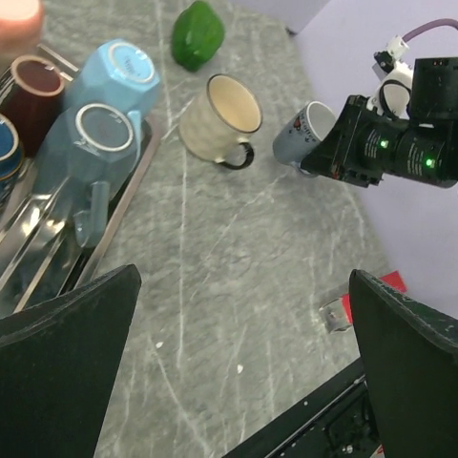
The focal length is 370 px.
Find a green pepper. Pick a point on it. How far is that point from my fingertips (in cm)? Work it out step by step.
Where the fingertips would meet: at (242, 275), depth ≈ 14.9 cm
Green pepper: at (197, 35), depth ≈ 54.4 cm
Forward = object depth − fingertip depth = 54.4 − 14.9 = 39.5 cm
Right of the fingertips ≈ -8.1 cm
Down from the fingertips ≈ -30.5 cm
Straight-line distance = √(forward² + right² + down²) = √(39.5² + (-8.1)² + (-30.5)²) = 50.6 cm
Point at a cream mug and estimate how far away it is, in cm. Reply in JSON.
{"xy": [221, 119], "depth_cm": 46.0}
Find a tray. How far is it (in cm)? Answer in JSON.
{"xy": [17, 258], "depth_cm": 34.1}
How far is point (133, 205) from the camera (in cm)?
43.7
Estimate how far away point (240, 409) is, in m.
0.428
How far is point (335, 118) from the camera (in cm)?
53.1
